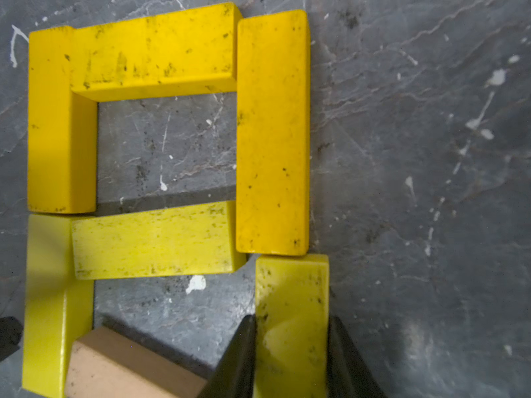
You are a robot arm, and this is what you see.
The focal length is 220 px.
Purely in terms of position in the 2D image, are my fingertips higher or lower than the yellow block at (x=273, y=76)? lower
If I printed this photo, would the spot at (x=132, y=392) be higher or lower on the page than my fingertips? lower
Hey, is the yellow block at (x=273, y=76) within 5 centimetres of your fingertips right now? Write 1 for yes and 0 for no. 0
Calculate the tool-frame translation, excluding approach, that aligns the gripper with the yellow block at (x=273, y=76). left: 0.9 centimetres and up: 8.9 centimetres
